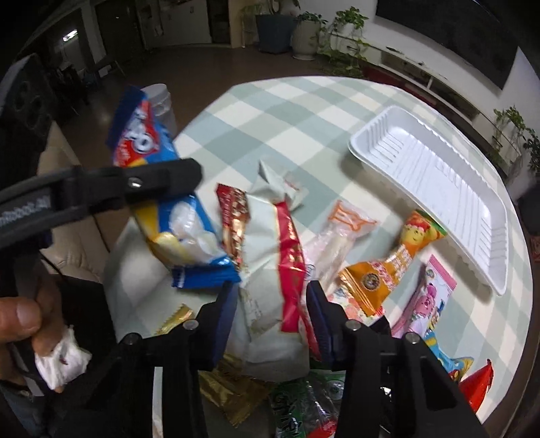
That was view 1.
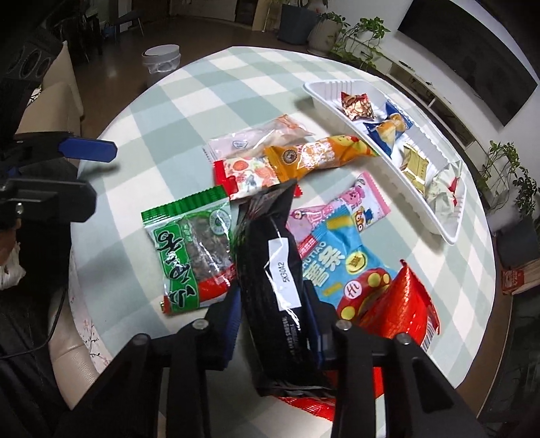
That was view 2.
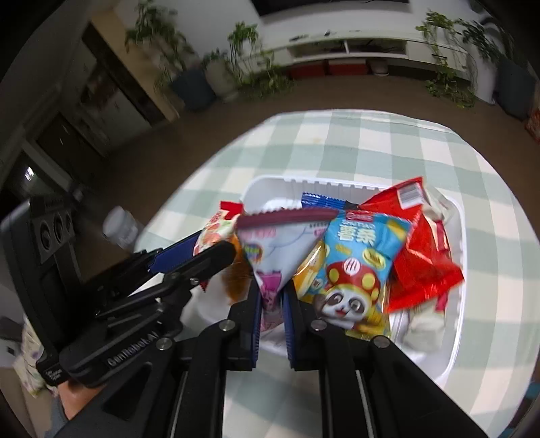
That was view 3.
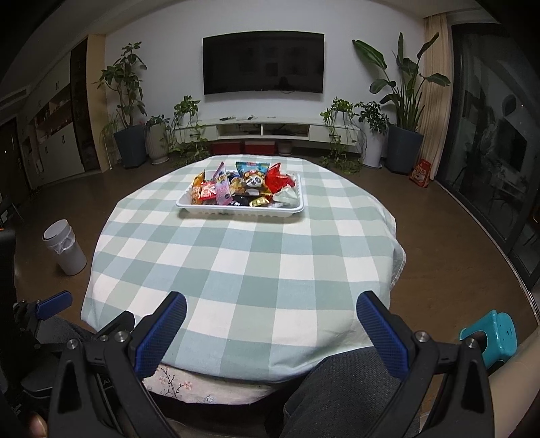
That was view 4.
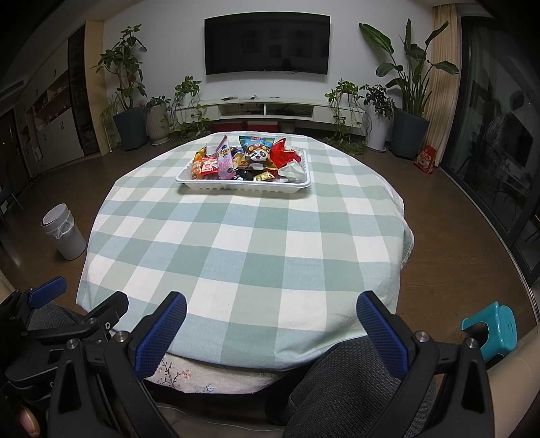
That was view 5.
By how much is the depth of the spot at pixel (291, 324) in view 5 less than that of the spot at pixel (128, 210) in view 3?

138.6 centimetres

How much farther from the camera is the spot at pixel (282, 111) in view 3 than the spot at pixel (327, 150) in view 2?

117.6 centimetres

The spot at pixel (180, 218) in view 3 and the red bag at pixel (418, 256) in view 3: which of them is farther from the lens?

the spot at pixel (180, 218) in view 3

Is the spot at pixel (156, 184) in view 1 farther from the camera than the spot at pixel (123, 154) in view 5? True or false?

false

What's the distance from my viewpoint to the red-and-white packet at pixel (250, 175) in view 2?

15.8 centimetres

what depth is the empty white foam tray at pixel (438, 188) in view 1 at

20.5 centimetres

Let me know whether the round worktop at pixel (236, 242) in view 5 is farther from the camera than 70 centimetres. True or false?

false

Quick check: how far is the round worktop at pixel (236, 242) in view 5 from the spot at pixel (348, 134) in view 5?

213.7 centimetres

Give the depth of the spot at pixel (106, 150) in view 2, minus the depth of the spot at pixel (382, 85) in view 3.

-100.8 centimetres

